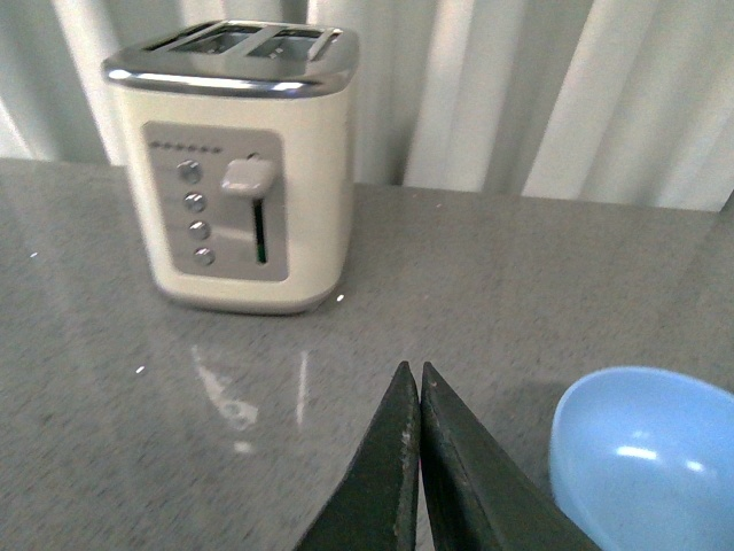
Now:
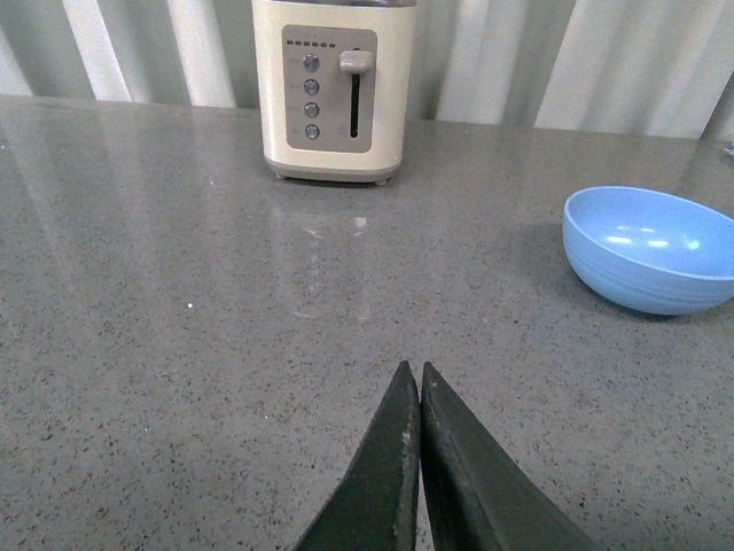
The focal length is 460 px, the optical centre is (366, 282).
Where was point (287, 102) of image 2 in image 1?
[164, 220]
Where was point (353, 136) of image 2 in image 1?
[262, 262]
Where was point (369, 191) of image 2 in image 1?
[297, 319]
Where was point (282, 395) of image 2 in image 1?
out of view
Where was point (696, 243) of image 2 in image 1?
out of view
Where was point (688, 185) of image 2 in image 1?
[716, 296]
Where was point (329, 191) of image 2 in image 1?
[239, 322]
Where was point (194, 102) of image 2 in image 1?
[110, 160]
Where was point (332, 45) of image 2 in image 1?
[216, 149]
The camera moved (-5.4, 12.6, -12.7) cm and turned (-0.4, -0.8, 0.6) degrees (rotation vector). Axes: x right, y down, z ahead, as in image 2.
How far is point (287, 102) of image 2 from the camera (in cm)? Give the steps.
In image 1: (164, 220)
Lens distortion: small
Corrected for the turn = (164, 220) rotated by (0.4, 0.8, -0.6) degrees = (171, 219)
Disparity in y = 219 - 102 = 117 px
Pixels from centre = 219 - 282 = -63 px
Depth = (focal length × move down - pixels from centre × move ahead) / disparity = (460 × 12.6 - (-63) × (-12.7)) / 117 = (5796 - 800.1) / 117 = 4995.9 / 117 = 42.7 cm
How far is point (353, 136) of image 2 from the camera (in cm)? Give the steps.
In image 1: (262, 262)
Lens distortion: small
Corrected for the turn = (262, 262) rotated by (0.4, 0.8, -0.6) degrees = (268, 260)
Disparity in y = 260 - 136 = 124 px
Pixels from centre = 260 - 282 = -22 px
Depth = (focal length × move down - pixels from centre × move ahead) / disparity = (460 × 12.6 - (-22) × (-12.7)) / 124 = (5796 - 279.4) / 124 = 5516.6 / 124 = 44.5 cm
